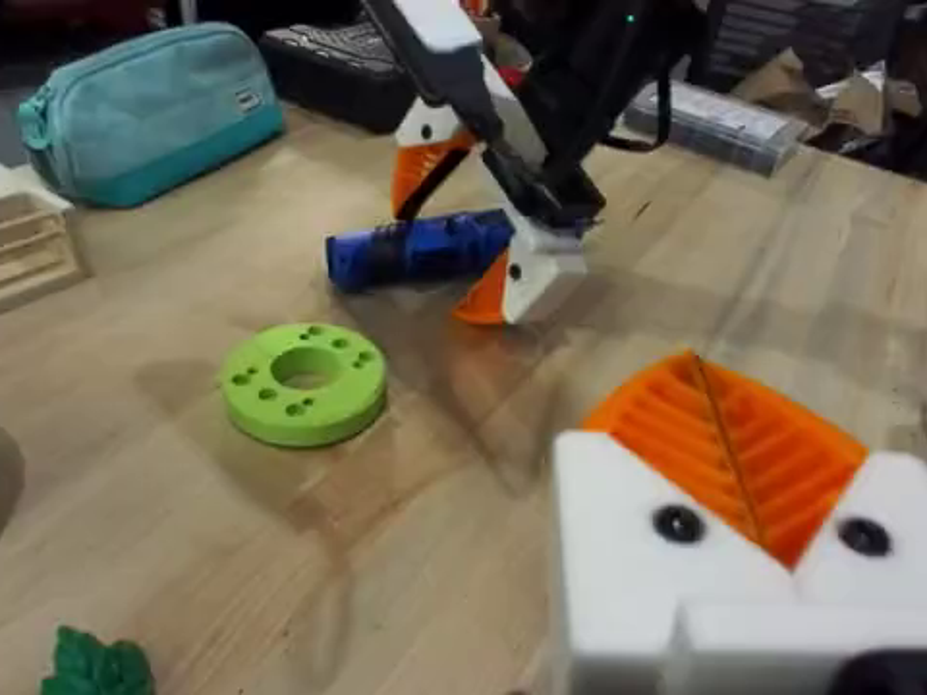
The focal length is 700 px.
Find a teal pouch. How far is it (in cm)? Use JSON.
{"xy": [149, 112], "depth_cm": 53.7}
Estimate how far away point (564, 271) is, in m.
0.414
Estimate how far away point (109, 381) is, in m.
0.388
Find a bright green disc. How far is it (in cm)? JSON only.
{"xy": [304, 375], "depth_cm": 40.9}
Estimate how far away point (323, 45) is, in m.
0.716
